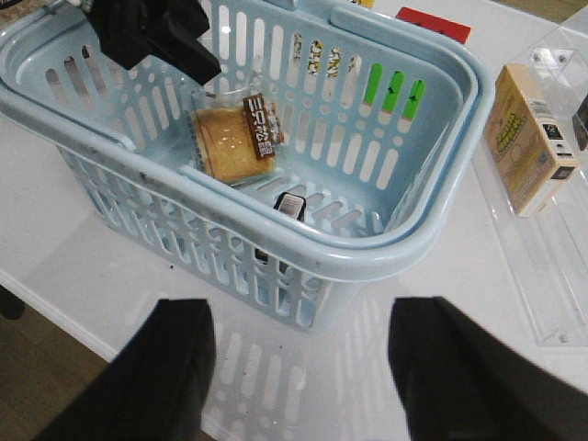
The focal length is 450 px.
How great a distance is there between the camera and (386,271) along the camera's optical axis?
23.4 centimetres

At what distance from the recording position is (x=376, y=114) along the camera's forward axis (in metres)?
0.41

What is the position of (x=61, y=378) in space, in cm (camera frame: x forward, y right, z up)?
(112.7, -56.8, -41.5)

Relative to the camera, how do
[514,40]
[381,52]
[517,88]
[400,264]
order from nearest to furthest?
[400,264] → [381,52] → [517,88] → [514,40]

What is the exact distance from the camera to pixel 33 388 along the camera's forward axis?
3.633ft

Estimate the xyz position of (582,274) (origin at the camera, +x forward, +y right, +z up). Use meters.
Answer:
(0.458, 0.292, -0.065)

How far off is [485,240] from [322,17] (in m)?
0.28

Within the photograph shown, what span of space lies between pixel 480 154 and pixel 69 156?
445mm

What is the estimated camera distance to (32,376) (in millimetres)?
1123

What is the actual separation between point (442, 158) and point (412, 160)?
137 millimetres

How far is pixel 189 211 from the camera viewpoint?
25.3cm

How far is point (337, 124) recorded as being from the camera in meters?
0.43

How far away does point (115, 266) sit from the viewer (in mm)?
419

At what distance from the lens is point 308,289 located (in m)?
0.31

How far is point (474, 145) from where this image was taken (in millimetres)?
285

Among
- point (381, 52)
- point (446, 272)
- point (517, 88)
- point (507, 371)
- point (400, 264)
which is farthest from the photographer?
point (517, 88)

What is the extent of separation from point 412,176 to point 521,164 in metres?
0.15

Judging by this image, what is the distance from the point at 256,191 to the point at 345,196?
0.10 metres

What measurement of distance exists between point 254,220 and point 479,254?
0.31m

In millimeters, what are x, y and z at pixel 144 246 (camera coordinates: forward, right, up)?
(430, -139, -35)

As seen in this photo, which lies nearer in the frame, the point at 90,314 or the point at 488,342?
the point at 488,342

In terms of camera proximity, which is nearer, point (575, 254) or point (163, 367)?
point (163, 367)

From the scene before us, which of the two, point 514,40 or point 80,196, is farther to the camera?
point 514,40
